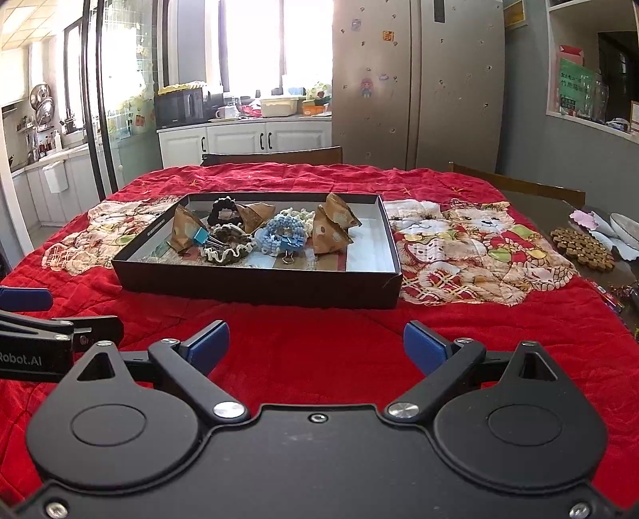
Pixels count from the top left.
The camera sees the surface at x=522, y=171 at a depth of 1.172 m.
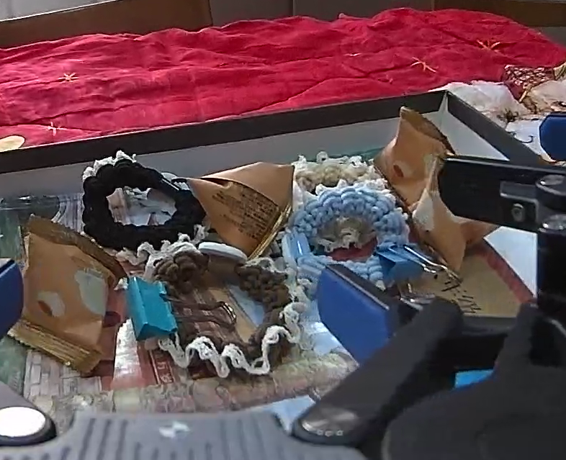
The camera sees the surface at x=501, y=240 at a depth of 0.288 m.
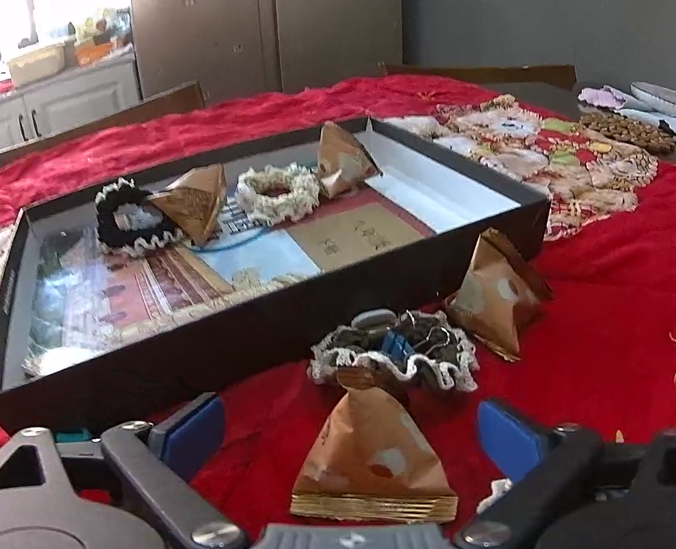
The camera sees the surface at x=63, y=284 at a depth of 0.271 m.
